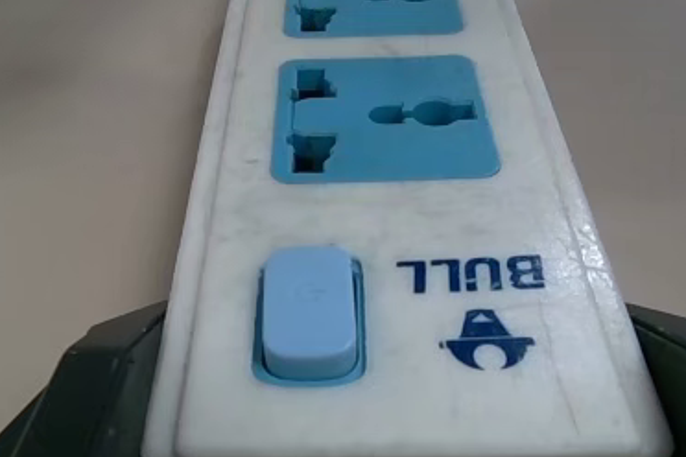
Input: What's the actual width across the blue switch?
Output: 1.1 cm.
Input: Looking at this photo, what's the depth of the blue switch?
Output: 8.6 cm.
